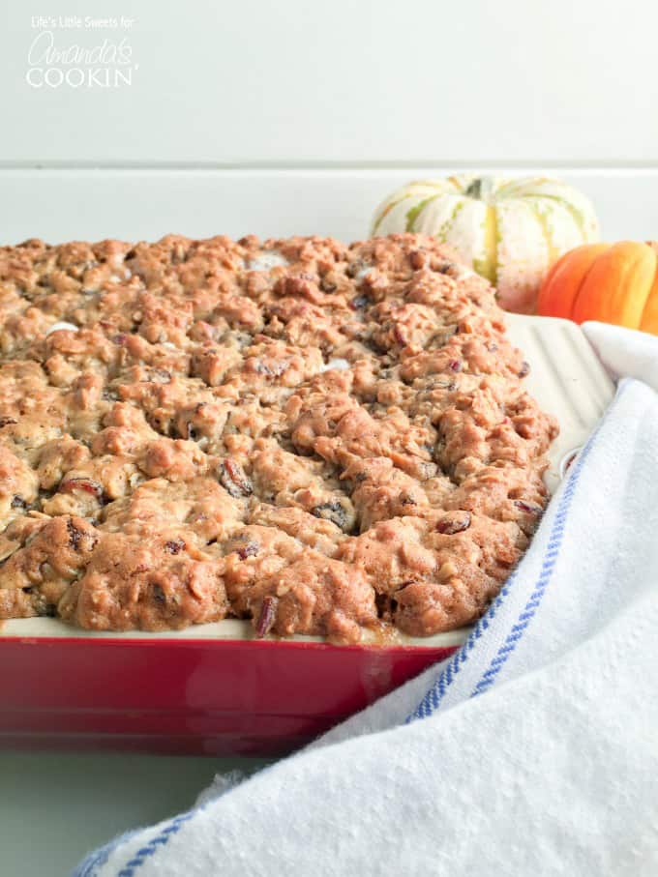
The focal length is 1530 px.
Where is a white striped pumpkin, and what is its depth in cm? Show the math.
Pixel: (495, 226)
Opposite edges: (379, 205), (596, 240)
Apparent size = sqrt((596 - 379)^2 + (240 - 205)^2) = 220 px
Actual size: about 9.2 cm
Depth = focal length * actual size / apparent size = 1530 * 9.2 / 220 = 64.0 cm
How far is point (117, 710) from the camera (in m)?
0.370
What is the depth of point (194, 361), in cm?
45.6
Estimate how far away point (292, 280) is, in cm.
49.4
